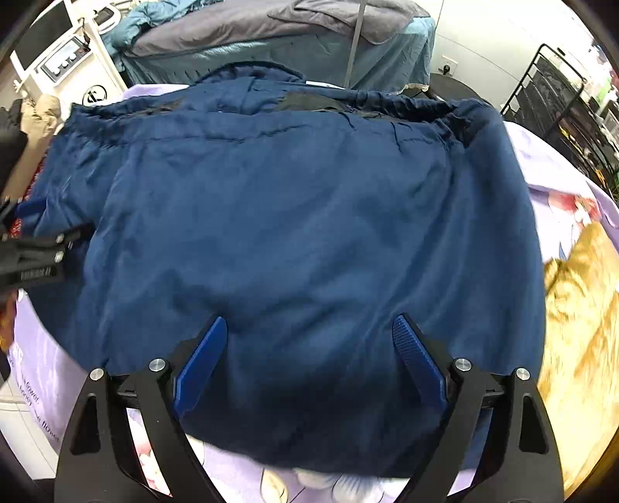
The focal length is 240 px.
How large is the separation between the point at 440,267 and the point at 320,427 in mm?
99

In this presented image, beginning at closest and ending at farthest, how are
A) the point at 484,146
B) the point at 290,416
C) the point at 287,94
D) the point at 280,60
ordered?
the point at 290,416, the point at 484,146, the point at 287,94, the point at 280,60

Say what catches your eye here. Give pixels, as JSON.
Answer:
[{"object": "black wire rack", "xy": [560, 96]}, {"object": "grey blanket", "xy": [309, 23]}]

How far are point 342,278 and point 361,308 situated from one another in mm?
17

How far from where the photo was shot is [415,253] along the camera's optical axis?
114 mm

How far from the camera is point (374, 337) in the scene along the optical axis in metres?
0.100

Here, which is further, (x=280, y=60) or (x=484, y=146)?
(x=280, y=60)

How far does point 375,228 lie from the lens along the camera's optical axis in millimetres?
119

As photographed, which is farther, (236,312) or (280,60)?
(280,60)

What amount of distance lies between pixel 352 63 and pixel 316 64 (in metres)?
0.114

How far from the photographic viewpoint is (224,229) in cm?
12.3

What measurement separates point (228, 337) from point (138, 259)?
75mm

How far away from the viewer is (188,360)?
0.234ft

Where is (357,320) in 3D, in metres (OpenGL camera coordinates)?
(0.022, -0.031, -0.102)

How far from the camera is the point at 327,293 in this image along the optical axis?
0.106 m

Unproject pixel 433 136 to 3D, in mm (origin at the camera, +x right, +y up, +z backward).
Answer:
(91, 83, -140)

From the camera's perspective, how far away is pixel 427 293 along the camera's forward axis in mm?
106

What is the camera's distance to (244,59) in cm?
62.6
